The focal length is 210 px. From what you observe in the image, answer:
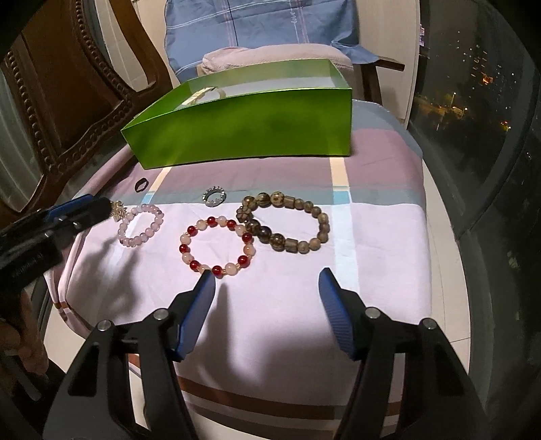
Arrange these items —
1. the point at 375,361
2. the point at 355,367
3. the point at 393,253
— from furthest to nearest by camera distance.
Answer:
the point at 393,253, the point at 355,367, the point at 375,361

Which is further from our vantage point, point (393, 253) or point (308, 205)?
point (308, 205)

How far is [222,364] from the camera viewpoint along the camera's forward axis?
10.1 cm

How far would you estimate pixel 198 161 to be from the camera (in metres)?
0.24

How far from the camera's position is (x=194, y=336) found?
74mm

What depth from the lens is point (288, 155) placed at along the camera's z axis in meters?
0.21

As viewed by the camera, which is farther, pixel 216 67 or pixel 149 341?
pixel 216 67

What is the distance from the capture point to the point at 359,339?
61 mm

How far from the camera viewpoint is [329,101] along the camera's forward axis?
6.06 inches

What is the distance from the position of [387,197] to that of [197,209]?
0.557ft

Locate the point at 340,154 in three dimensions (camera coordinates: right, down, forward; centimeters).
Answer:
(7.5, -6.7, 19.8)

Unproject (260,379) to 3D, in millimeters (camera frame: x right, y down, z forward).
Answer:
(-4, 90, 93)

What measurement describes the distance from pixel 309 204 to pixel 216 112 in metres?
0.12

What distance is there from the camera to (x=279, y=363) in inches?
3.85

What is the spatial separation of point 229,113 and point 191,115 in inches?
1.64

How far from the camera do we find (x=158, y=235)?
0.569 ft

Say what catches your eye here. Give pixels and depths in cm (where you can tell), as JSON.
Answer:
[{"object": "folded pink towel", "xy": [270, 56], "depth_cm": 33.5}, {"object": "pink striped cloth", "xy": [372, 237], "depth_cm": 13.7}, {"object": "blue cloth", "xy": [256, 24]}, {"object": "carved wooden chair", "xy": [68, 101]}, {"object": "brown wooden bracelet", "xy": [284, 223]}, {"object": "red-and-peach bracelet", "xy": [217, 246]}]

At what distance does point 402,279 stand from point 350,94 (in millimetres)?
151
